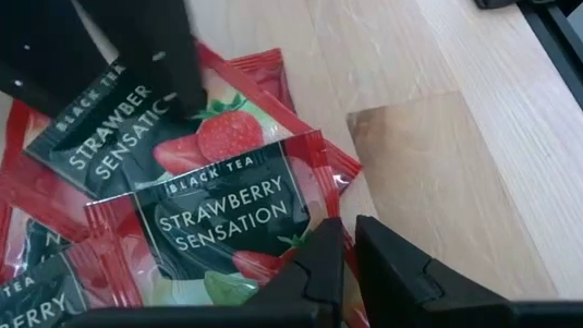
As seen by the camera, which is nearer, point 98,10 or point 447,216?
point 98,10

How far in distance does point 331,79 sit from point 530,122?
0.071 meters

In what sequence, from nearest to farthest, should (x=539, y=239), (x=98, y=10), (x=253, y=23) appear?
1. (x=98, y=10)
2. (x=539, y=239)
3. (x=253, y=23)

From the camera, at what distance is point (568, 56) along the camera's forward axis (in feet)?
0.430

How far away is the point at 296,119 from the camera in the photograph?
0.107 m

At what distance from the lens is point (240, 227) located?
0.311ft

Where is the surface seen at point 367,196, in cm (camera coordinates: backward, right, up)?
(-10.8, 2.4, -1.0)

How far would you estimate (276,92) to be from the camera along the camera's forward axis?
0.395ft

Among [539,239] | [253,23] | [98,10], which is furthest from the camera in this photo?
[253,23]

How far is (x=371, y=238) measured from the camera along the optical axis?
0.285 ft

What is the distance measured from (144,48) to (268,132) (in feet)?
0.126

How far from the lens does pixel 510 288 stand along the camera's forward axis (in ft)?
0.320

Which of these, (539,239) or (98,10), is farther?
(539,239)

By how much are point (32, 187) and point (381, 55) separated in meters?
0.117

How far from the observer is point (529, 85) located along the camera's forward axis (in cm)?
12.4

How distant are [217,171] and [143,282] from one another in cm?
3.3

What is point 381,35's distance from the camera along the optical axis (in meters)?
0.132

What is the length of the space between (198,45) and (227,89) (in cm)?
1.7

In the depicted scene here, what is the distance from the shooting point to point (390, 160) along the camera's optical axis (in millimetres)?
112

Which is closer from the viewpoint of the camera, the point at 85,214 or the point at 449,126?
the point at 85,214

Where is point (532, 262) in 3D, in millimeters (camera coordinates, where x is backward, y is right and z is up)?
(-100, 72, -29)

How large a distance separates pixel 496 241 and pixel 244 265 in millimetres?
75

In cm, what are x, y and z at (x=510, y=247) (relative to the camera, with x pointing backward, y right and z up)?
(-10.2, 6.6, -2.5)
